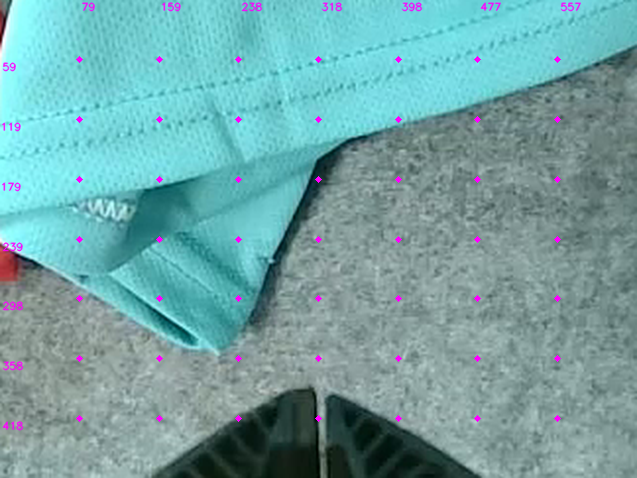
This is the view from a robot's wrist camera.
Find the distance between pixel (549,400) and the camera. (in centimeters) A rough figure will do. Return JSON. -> {"estimate_cm": 21}
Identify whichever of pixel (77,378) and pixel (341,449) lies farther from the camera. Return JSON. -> {"estimate": "pixel (77,378)"}
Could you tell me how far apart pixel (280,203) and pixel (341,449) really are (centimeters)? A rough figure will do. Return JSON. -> {"estimate_cm": 10}
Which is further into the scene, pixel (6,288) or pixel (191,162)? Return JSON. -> {"estimate": "pixel (6,288)"}
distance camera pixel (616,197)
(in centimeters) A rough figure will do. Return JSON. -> {"estimate_cm": 20}
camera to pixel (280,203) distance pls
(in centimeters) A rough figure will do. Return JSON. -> {"estimate_cm": 22}
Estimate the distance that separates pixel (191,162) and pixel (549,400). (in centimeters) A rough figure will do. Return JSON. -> {"estimate_cm": 10}
